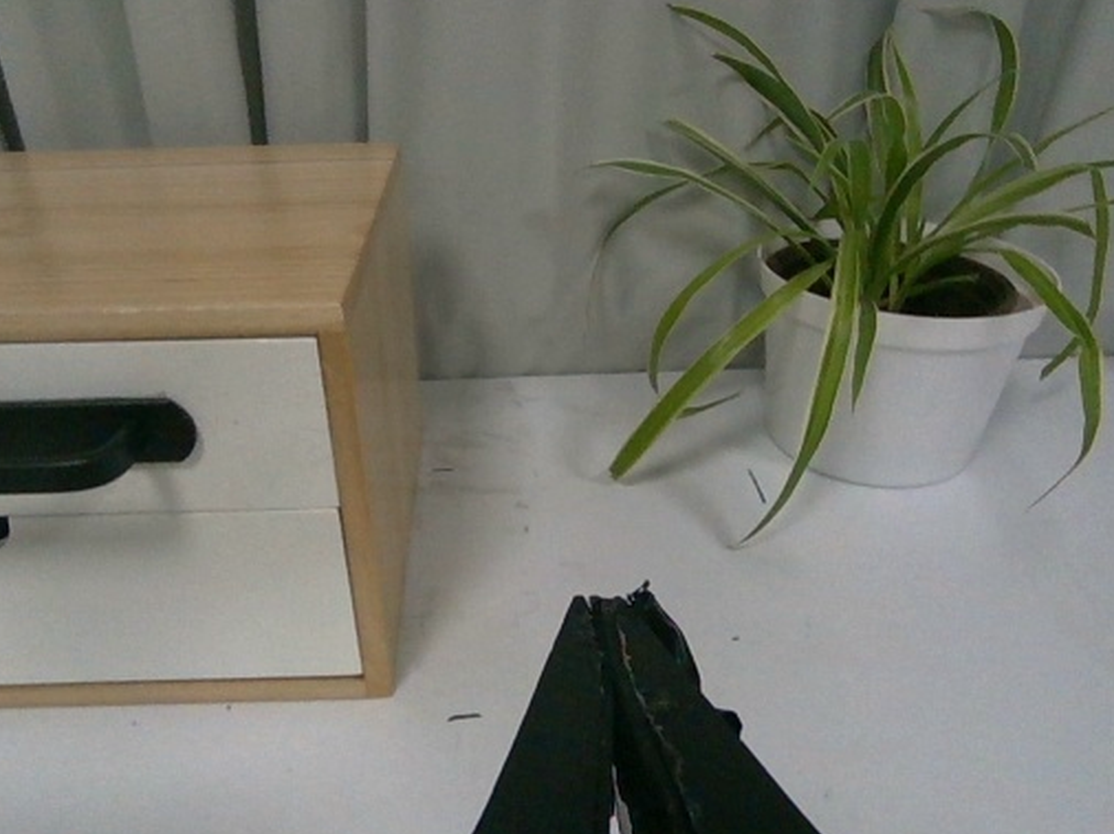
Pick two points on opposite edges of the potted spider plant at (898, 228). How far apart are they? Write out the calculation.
Physical size ≈ 27.7 cm
Edges: (894, 485), (901, 51)
Size in the image = sqrt((901 - 894)^2 + (485 - 51)^2) = 434 px
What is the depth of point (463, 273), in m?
0.65
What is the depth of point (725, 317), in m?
0.65
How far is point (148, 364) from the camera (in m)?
0.33
